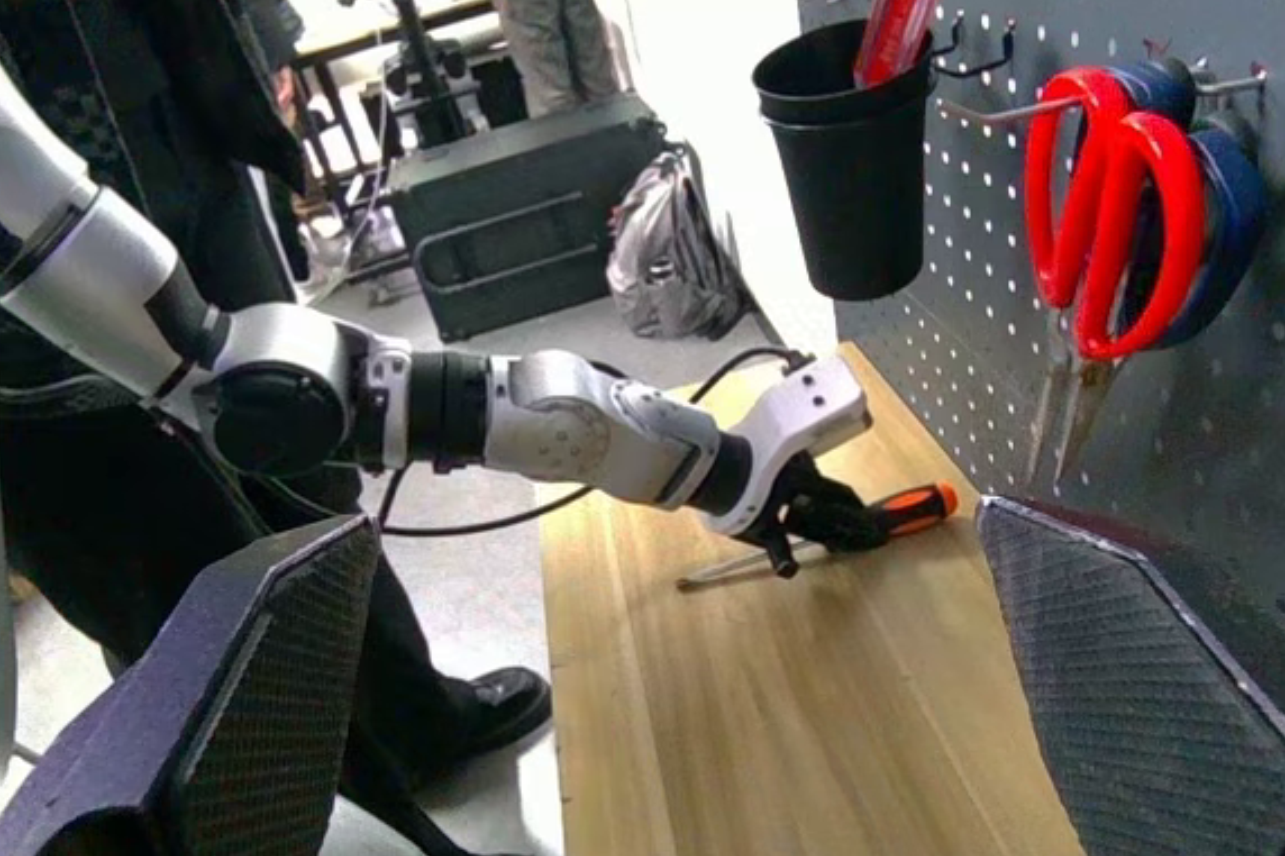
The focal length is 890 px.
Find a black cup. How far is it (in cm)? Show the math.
Location: (852, 162)
Endpoints: (838, 25), (865, 300)
Apparent size = √((865 - 838)² + (300 - 25)²) = 276 px
True size ≈ 13.3 cm
Distance from the camera = focal length · true size / apparent size = 890 · 13.3 / 276 = 42.9 cm
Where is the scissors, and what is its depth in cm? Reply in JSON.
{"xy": [1083, 252], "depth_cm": 28.3}
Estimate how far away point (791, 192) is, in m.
0.44
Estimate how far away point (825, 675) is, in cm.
47.1
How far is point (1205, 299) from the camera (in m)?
0.26
